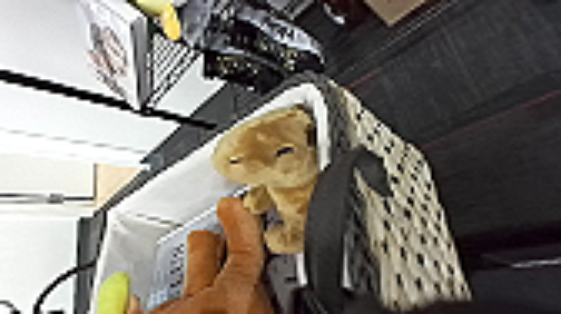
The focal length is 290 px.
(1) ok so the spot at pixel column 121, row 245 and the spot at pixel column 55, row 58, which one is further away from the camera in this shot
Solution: The spot at pixel column 55, row 58.
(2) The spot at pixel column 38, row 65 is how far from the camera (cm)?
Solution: 67.0 centimetres.
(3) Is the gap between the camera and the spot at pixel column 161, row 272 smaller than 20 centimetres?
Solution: No.
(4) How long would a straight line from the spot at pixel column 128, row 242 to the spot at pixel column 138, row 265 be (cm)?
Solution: 3.3 centimetres.
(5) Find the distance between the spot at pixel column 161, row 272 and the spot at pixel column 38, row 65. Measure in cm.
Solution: 62.1 centimetres.
